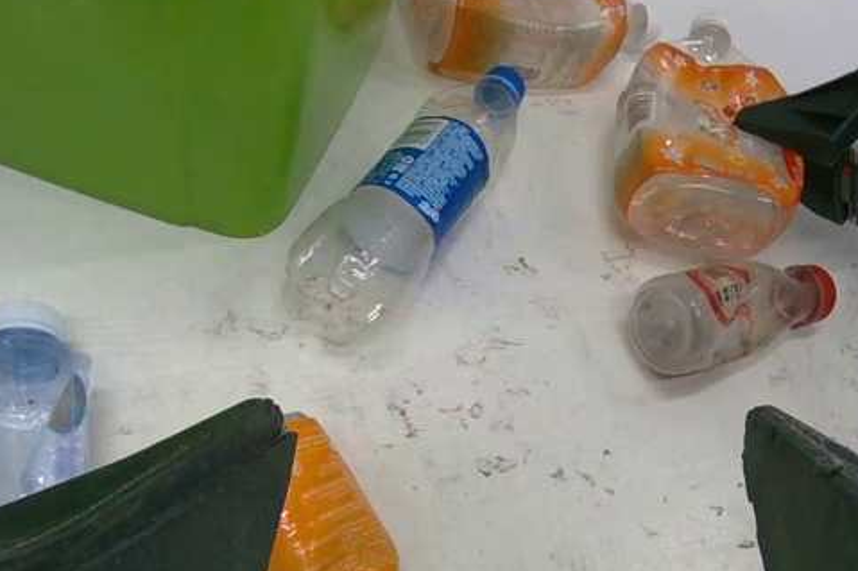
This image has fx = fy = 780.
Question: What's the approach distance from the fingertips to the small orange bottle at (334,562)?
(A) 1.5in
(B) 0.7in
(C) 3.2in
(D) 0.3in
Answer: A

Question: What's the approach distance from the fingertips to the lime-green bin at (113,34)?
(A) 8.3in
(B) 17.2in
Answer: A

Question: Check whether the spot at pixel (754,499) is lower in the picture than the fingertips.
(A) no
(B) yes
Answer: B

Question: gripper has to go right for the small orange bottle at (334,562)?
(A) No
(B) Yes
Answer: A

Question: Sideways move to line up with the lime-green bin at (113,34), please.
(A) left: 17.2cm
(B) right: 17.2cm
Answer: A

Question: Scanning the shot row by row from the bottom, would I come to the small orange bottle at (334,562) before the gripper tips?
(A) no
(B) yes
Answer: B

